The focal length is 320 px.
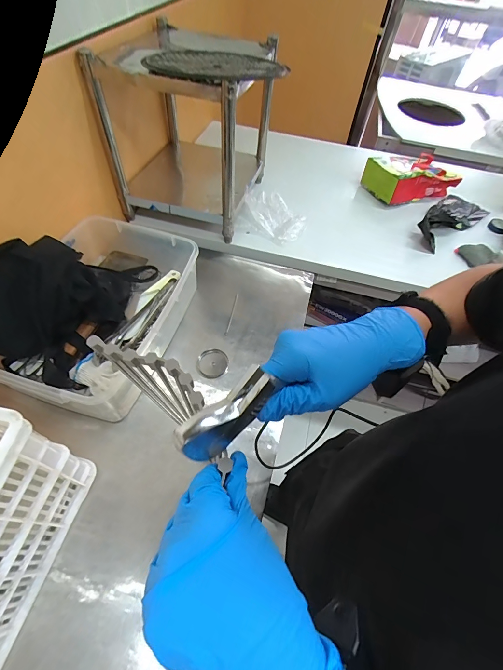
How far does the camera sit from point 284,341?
10.09 inches

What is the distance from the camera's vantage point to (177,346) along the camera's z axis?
2.367ft

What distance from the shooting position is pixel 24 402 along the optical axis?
646mm

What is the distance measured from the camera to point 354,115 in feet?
5.90

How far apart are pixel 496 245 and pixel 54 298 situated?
1.23 meters

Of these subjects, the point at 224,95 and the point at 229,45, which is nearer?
the point at 224,95

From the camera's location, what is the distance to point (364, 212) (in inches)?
41.51

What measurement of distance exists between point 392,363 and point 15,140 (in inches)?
33.02

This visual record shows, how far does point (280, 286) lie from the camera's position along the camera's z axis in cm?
86.5

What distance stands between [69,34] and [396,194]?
0.96 meters

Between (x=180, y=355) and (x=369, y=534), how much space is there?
20.78 inches

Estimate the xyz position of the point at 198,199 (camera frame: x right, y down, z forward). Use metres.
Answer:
(-0.158, -0.402, 0.937)

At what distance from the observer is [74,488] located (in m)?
0.52

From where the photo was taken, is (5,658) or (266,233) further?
(266,233)

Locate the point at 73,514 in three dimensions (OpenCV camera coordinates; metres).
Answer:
(-0.290, 0.291, 0.512)

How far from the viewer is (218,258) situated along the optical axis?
940mm

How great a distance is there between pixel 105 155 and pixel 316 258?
0.63 m

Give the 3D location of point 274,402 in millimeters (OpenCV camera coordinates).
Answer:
(18, 50, 236)

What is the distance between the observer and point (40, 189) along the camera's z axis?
2.339 ft

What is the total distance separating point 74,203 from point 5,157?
0.15 meters

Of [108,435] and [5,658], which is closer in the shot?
[5,658]

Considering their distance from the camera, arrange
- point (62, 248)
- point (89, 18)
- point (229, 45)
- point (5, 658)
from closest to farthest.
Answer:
point (5, 658) < point (62, 248) < point (89, 18) < point (229, 45)

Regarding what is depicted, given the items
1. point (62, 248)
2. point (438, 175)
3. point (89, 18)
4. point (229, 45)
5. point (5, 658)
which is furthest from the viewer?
point (438, 175)
